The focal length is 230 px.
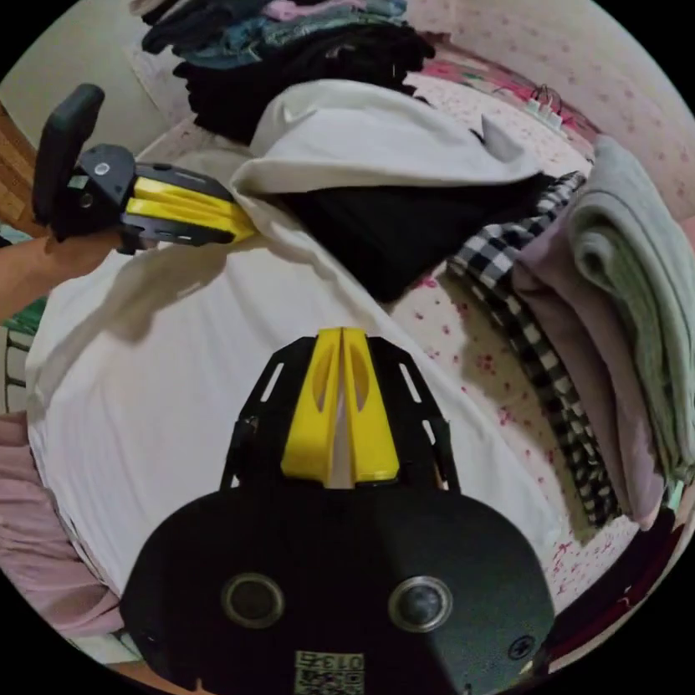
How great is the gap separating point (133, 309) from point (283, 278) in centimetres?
22.7

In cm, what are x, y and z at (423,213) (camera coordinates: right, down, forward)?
(6.9, -11.8, 18.3)

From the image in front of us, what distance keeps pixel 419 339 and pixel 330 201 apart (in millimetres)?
151

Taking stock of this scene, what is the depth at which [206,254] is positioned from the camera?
0.251 metres

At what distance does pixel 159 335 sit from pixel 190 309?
0.053m

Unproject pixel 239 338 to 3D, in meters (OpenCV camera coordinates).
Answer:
(-0.110, -0.009, 0.224)

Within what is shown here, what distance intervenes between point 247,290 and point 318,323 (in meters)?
0.090

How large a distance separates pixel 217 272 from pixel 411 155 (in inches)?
9.92

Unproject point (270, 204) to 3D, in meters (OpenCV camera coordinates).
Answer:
(-0.080, -0.150, 0.211)

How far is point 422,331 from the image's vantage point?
0.220 metres

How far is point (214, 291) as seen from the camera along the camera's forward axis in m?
0.238

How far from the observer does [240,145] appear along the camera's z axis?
1.016 ft

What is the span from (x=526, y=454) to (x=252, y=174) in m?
0.387

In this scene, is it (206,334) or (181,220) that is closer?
(181,220)

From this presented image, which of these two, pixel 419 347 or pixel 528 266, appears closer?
pixel 528 266

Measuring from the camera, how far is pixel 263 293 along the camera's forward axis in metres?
0.235

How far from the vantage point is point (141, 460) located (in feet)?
0.633

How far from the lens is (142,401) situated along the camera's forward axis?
20.9 cm

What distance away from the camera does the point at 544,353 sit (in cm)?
17.0

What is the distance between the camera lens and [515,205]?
196 millimetres

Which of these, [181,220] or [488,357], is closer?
[181,220]
